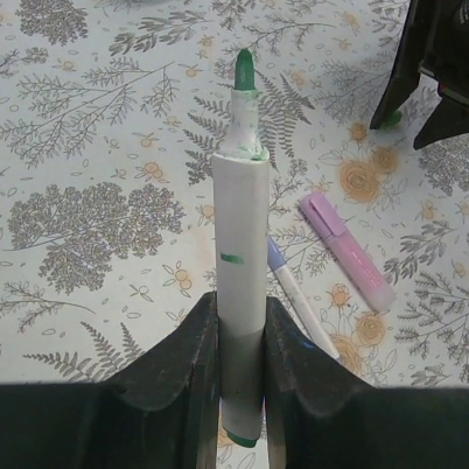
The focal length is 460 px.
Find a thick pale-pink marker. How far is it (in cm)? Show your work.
Pixel: (329, 225)
Endpoints: (307, 196), (389, 308)
Apparent span = √((389 - 307)² + (308 - 196)²) = 139 px
True span ≈ 12.0 cm
Distance from the camera = focal length · true span / apparent span = 460 · 12.0 / 139 = 39.7 cm
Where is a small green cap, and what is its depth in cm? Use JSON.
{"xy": [244, 68], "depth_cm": 9.1}
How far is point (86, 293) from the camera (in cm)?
33.8
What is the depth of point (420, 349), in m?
0.401
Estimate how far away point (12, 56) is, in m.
0.381
